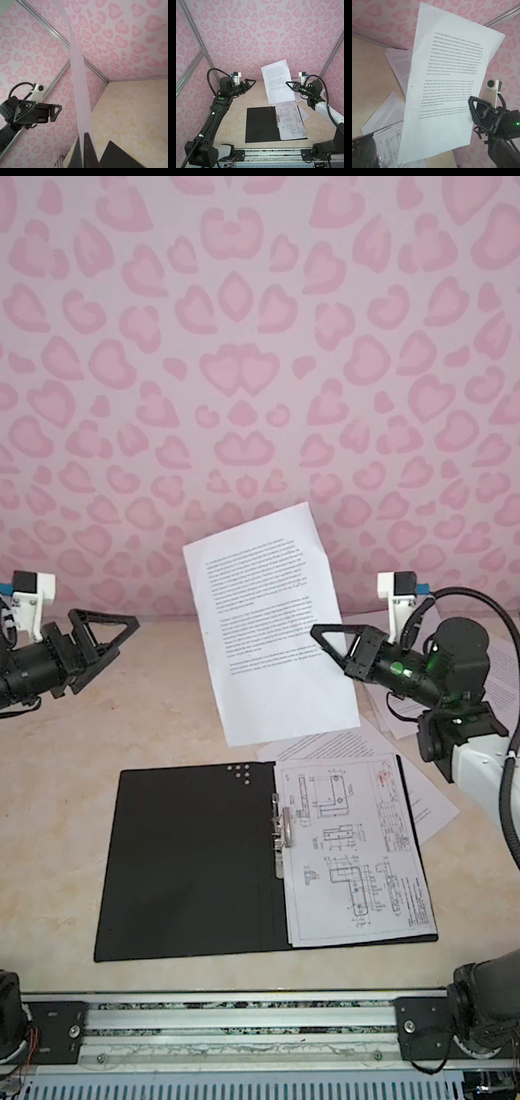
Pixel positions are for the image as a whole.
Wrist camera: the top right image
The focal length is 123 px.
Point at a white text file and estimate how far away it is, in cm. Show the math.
Location: (448, 83)
Edges: (442, 152), (462, 17)
Span in pixels = √((462 − 442)² + (152 − 17)²) = 136 px
True span ≈ 29.2 cm
Distance = focal length × true span / span in pixels = 123 × 29.2 / 136 = 26.4 cm
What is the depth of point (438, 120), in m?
0.28
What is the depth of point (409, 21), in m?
0.56
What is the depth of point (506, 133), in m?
0.37
